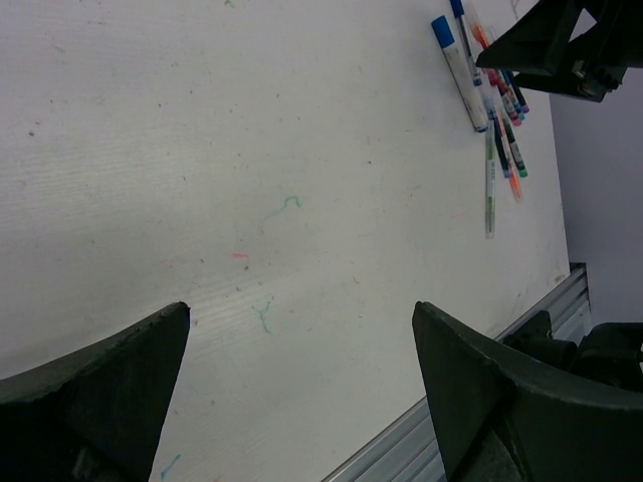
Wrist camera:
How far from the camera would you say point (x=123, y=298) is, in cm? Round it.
23 centimeters
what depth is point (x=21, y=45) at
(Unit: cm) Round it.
20 centimeters
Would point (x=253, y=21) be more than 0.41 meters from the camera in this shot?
Nope
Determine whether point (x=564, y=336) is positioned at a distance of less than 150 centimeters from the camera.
Yep
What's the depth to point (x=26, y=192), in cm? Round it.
20 centimeters
